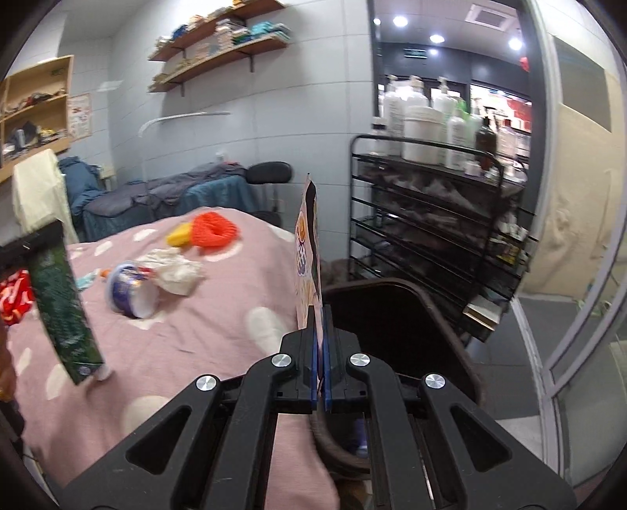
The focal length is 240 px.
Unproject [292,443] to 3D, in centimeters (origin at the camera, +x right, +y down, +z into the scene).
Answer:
(-2.2, 16.4, 15.9)

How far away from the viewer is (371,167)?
70.2cm

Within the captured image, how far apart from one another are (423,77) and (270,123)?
3439 mm

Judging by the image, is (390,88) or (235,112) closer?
(390,88)

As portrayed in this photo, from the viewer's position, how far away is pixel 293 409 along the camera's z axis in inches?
2.66

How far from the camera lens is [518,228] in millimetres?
525

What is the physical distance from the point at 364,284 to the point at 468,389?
0.811ft

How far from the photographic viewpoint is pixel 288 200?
150.2 cm

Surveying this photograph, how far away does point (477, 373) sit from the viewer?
0.746 ft

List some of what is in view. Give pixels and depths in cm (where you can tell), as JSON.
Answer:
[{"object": "dark trash bin", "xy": [396, 314], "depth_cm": 42.4}, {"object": "black wire rack", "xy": [439, 220]}, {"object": "pink snack bag", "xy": [308, 251]}]

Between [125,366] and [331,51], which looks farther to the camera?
[331,51]

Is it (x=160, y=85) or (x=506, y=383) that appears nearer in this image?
(x=506, y=383)

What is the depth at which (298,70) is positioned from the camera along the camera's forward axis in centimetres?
108.1

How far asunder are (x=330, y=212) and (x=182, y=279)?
1205 mm

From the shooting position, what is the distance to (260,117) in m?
1.29

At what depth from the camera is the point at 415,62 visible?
288.6cm

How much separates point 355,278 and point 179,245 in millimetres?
665

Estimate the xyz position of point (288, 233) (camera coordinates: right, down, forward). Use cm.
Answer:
(-7.2, -4.8, 58.2)
